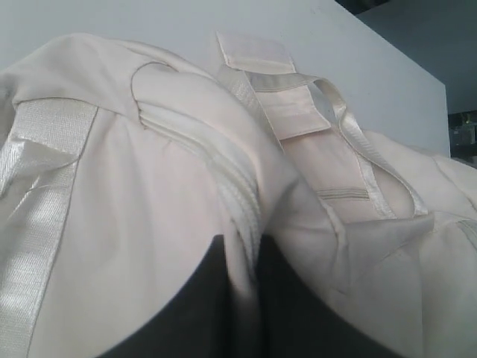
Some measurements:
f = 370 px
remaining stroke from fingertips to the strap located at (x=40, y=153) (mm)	89
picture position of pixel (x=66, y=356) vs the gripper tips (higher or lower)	lower
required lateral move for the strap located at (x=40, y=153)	left
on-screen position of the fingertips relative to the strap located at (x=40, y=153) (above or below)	below
